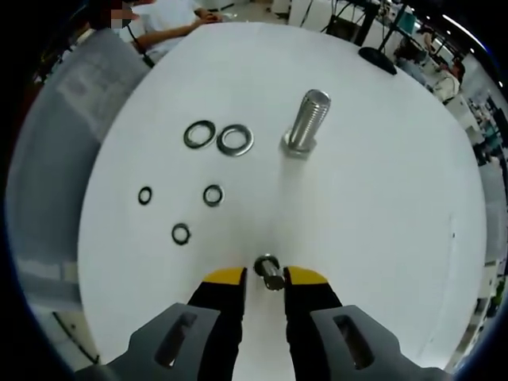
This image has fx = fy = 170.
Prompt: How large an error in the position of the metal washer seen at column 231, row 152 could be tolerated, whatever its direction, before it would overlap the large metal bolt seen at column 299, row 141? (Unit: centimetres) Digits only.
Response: 2.7

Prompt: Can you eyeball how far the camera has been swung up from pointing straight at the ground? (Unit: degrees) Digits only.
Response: 16

